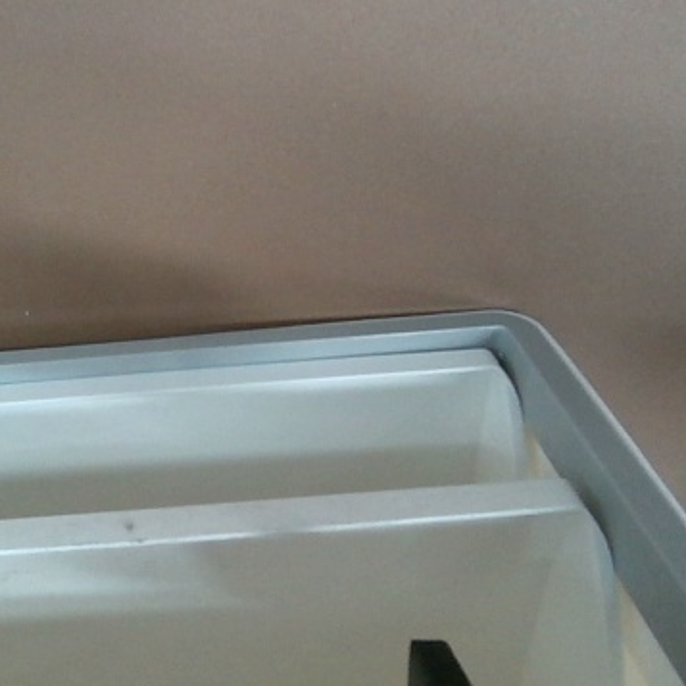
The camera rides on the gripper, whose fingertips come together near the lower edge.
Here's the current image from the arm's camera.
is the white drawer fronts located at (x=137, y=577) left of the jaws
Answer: Yes.
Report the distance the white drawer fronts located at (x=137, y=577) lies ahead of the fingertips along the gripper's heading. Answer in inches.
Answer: 1.5 in.
